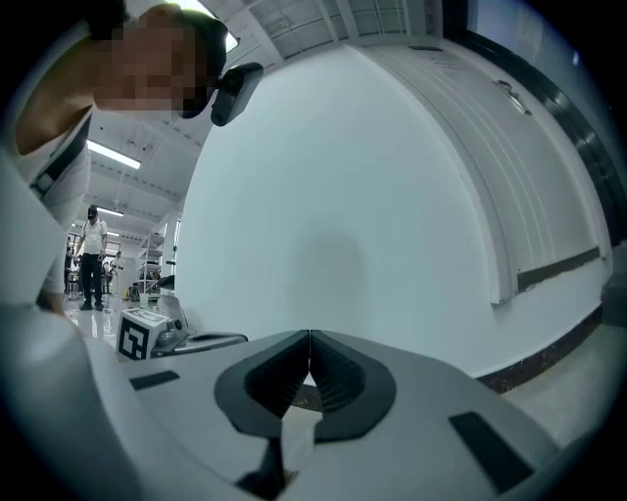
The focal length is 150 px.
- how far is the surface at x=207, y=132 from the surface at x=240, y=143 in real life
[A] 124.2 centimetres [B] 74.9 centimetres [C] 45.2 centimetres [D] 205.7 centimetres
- D
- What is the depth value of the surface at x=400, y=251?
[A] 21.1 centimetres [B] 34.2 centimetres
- B
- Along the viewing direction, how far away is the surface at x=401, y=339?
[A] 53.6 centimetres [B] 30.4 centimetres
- B
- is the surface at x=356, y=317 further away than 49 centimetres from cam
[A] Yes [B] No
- B
